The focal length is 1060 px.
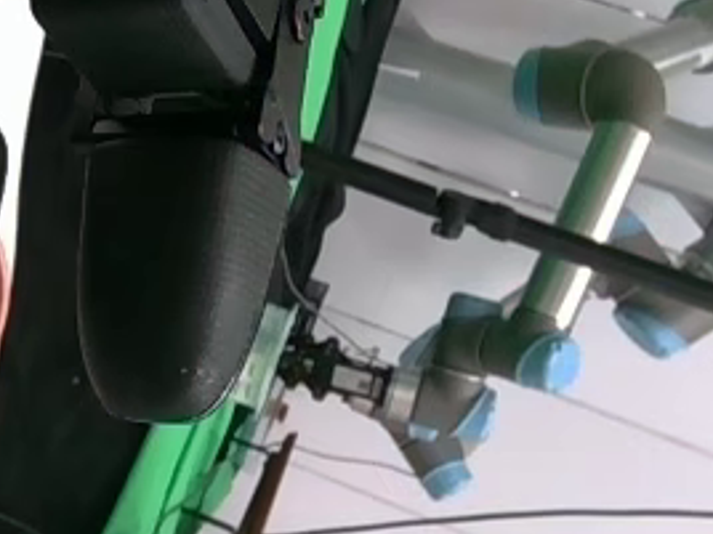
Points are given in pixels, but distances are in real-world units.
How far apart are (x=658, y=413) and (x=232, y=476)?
1.06 meters

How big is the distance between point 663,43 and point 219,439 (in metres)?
1.03

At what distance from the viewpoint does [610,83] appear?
1522 mm

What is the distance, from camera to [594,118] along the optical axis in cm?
153.6

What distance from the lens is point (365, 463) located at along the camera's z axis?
7.917 feet

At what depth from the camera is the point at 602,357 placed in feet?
7.44

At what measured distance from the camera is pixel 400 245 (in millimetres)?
2122

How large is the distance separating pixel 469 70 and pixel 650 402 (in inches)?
32.89

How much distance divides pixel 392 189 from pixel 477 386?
602mm

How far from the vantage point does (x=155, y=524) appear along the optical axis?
1067 millimetres

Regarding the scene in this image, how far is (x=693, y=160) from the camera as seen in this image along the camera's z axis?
6.281 feet

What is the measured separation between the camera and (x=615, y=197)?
1.51 metres

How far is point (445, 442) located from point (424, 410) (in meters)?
0.22

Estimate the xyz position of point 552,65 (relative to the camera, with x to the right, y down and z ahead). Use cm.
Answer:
(27.9, -29.7, 159.0)

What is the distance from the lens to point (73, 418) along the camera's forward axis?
0.99m

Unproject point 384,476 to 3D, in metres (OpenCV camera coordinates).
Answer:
(0.053, 0.464, 2.416)

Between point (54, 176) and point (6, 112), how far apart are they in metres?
0.39

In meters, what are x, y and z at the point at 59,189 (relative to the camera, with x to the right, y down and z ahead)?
(-0.268, -0.069, 0.927)
